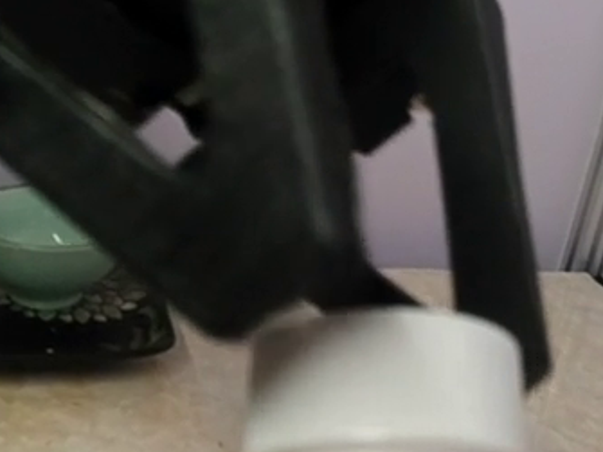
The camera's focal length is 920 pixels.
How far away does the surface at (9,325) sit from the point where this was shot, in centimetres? 60.9 centimetres
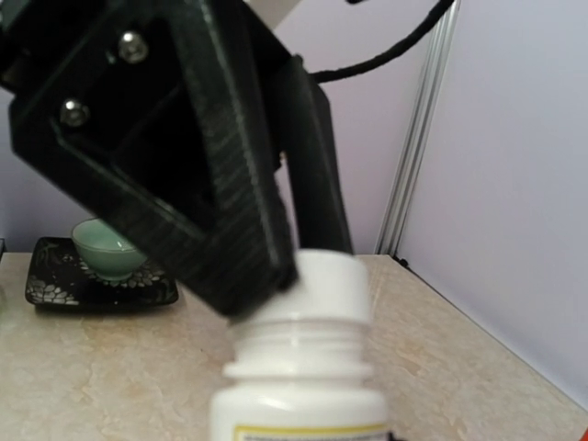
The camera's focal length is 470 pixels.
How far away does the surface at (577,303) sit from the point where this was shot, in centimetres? 60.0 centimetres
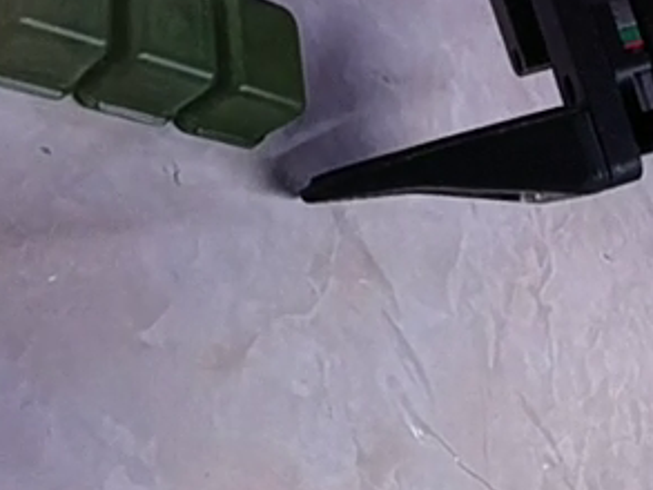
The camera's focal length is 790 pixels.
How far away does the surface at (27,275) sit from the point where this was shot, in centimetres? 16.0 centimetres
